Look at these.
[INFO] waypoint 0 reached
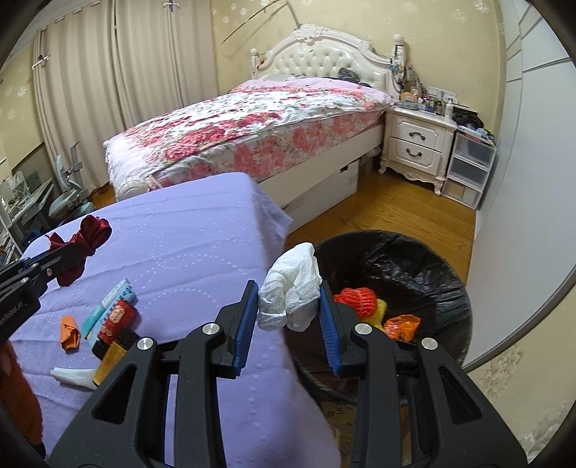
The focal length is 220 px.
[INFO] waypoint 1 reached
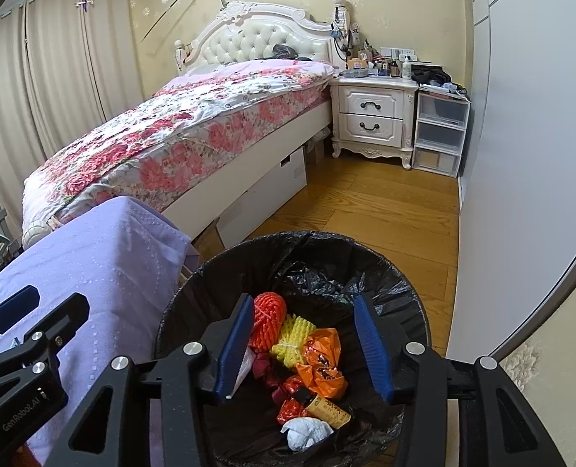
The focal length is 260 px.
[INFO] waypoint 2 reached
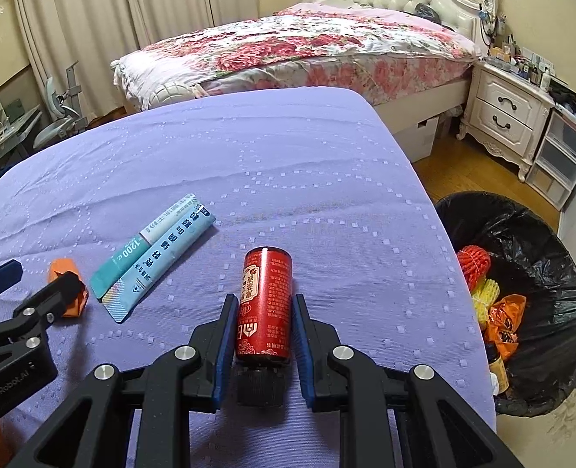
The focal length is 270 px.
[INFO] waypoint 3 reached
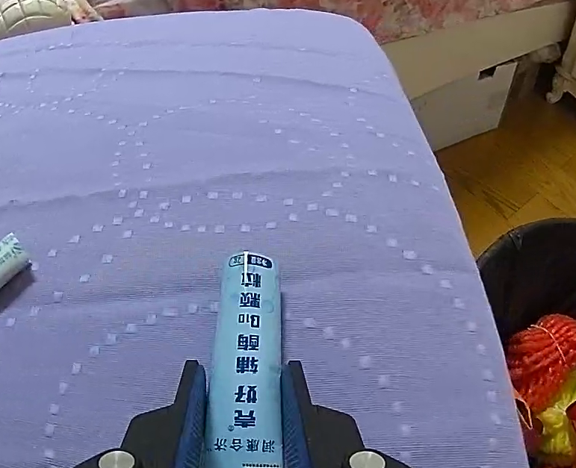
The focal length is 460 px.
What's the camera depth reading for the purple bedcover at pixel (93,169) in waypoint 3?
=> 0.187 metres
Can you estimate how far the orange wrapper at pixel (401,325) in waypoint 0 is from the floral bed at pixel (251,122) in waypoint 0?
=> 0.761 metres
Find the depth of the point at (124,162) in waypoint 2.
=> 0.238 metres
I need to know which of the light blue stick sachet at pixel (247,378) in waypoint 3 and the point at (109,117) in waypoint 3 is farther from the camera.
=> the point at (109,117) in waypoint 3
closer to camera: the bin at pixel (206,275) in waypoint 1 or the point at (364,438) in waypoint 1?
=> the point at (364,438) in waypoint 1
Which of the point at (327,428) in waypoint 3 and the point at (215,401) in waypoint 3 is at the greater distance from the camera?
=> the point at (215,401) in waypoint 3
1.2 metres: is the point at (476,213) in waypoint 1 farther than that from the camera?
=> no
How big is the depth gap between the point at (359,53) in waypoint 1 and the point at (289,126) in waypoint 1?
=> 0.217 metres
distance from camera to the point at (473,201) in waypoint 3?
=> 1.105 metres
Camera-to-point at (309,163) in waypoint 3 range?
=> 0.187 metres
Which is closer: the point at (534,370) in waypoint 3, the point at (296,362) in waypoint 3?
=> the point at (296,362) in waypoint 3
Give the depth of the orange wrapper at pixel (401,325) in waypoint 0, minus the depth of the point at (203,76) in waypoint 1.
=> -1.449 metres
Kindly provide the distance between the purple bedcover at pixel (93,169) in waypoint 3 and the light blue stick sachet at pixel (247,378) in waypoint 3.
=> 0.122 metres
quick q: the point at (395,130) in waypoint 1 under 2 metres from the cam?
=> yes
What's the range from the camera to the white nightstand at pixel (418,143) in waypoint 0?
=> 1.279 metres
